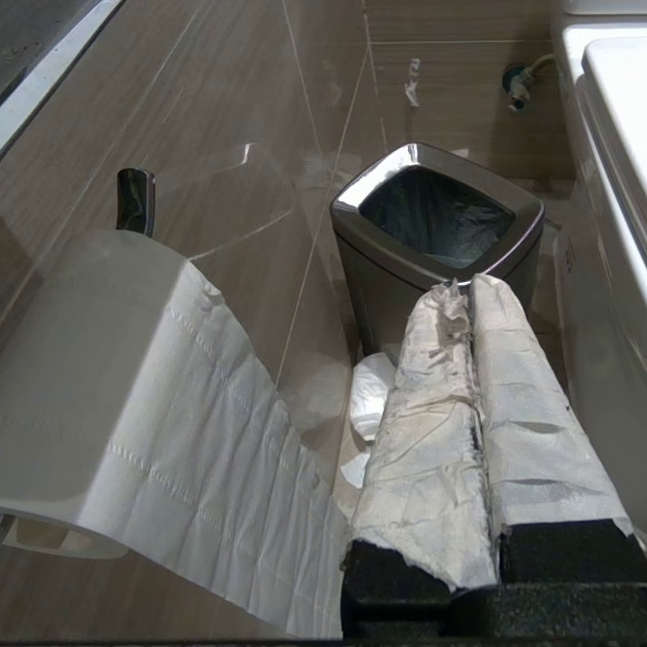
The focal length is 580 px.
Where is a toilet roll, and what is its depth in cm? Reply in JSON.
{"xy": [125, 443], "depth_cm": 18.8}
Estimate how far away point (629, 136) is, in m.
0.471
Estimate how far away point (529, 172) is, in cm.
109.7
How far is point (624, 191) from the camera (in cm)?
45.8
